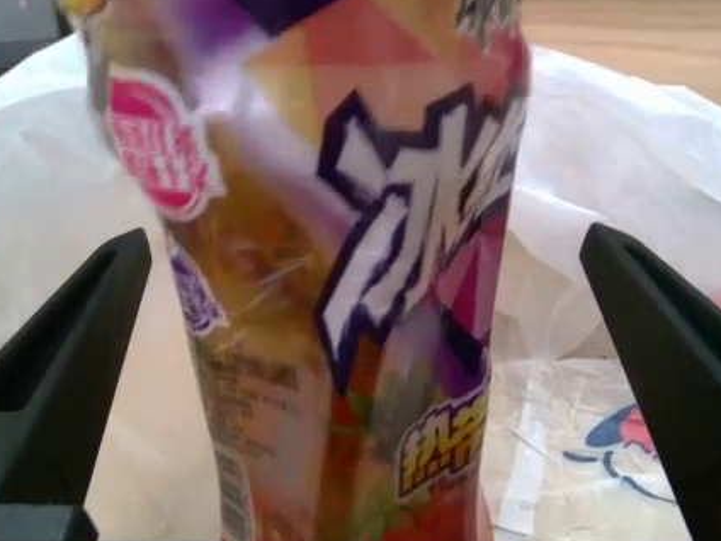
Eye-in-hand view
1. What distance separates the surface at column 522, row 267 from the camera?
22.0 cm
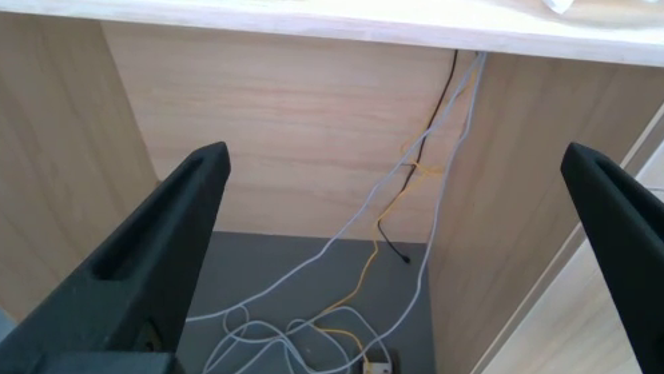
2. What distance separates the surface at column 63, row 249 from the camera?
84.1 cm
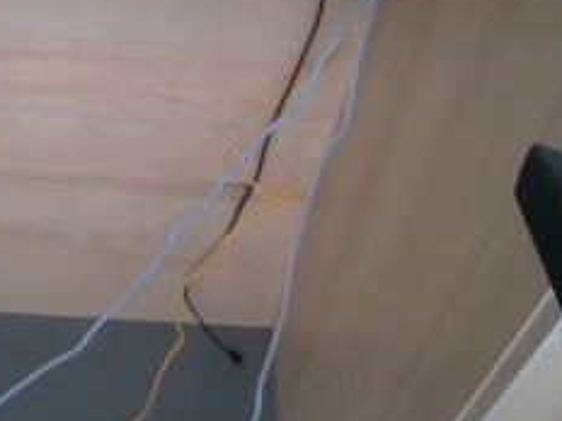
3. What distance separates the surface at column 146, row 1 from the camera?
89.4 cm
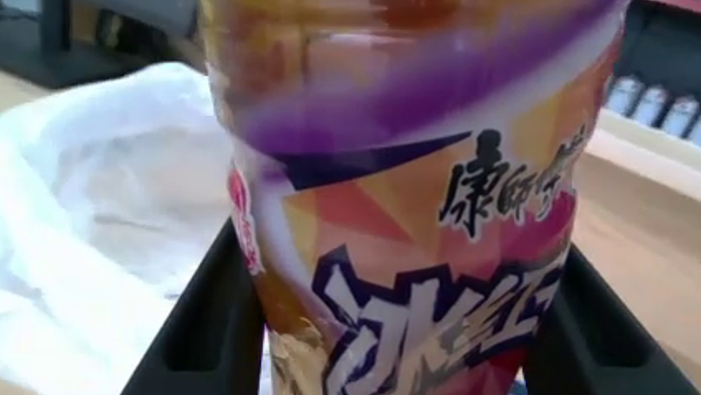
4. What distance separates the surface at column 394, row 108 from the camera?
6.1 cm
